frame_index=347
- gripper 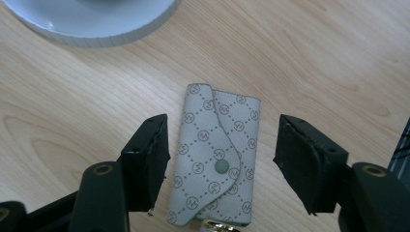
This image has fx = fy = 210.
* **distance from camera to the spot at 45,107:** 168 mm
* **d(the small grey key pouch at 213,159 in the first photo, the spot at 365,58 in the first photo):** 208 mm
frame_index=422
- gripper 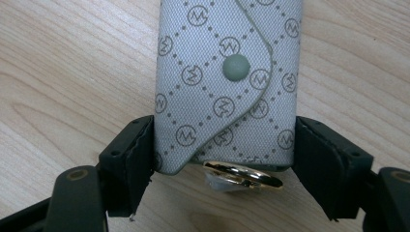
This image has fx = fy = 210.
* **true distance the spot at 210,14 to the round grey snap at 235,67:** 20 mm
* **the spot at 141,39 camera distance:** 108 mm
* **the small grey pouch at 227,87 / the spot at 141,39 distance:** 62 mm
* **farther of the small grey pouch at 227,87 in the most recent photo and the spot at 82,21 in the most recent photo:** the spot at 82,21 in the most recent photo
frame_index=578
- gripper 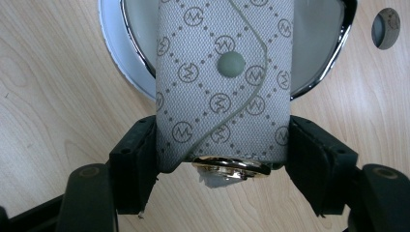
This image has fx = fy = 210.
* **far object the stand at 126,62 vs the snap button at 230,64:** the stand
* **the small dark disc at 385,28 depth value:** 271 mm
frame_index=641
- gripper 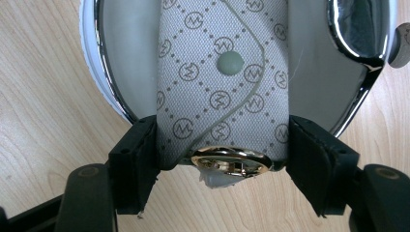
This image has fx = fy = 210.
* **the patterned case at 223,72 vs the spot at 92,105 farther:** the spot at 92,105
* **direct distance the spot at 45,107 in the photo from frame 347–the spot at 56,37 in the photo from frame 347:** 60 mm
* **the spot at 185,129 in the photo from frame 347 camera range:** 162 mm
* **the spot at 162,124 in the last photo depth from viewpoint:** 85 mm
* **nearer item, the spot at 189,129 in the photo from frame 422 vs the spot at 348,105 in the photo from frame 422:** the spot at 189,129 in the photo from frame 422
